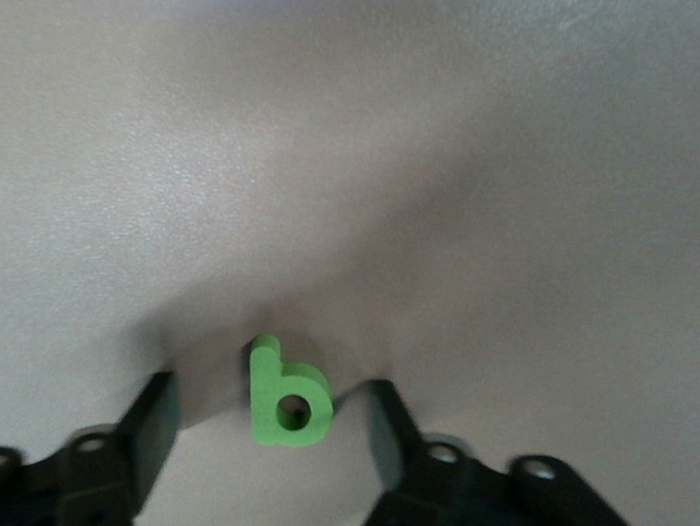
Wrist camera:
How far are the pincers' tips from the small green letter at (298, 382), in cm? 2.9 cm
